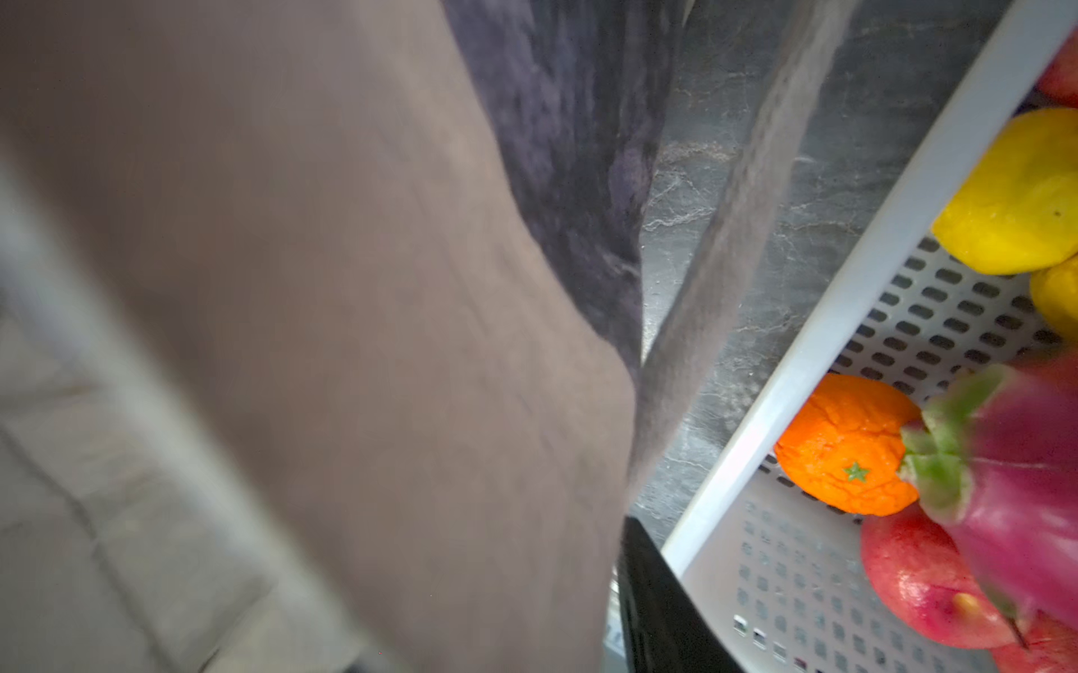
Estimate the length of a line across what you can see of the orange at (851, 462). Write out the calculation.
True span: about 6.3 cm
Edges: (824, 502), (901, 394)
Span in the image = sqrt((901 - 824)^2 + (502 - 394)^2) = 133 px
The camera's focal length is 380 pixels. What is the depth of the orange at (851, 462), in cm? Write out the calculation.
Distance from the camera = focal length * true span / span in the image = 380 * 6.3 / 133 = 18.0 cm
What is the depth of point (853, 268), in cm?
12.1
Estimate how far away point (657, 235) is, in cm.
24.4
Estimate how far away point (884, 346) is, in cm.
20.7
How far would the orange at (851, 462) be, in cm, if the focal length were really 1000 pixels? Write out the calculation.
Distance from the camera = focal length * true span / span in the image = 1000 * 6.3 / 133 = 47.4 cm
